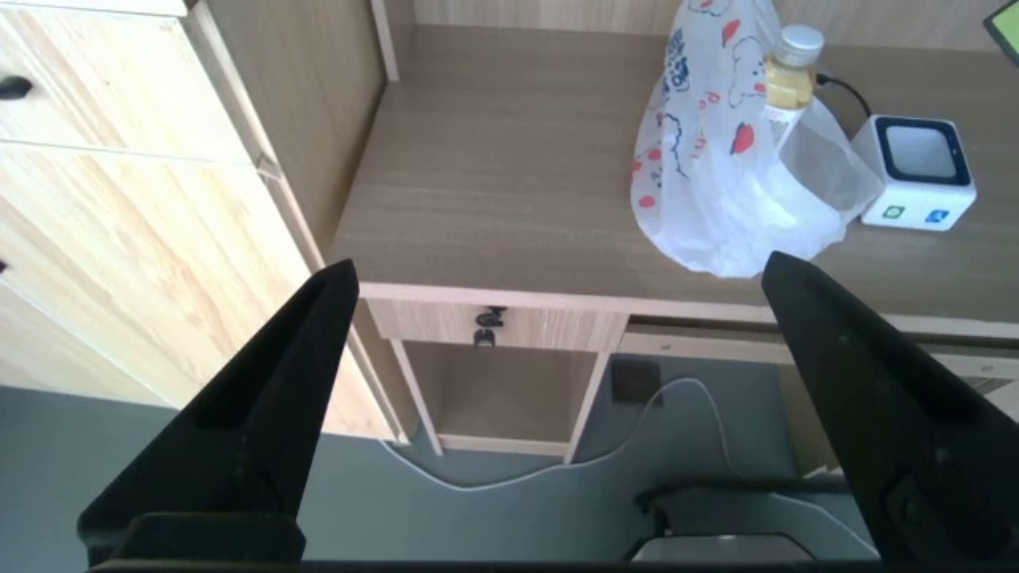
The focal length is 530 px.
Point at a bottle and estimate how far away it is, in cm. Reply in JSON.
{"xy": [790, 61], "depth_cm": 47.1}
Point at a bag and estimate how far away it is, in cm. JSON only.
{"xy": [730, 204], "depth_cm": 47.7}
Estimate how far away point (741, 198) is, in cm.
46.7
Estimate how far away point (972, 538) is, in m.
0.070
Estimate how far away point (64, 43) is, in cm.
38.1
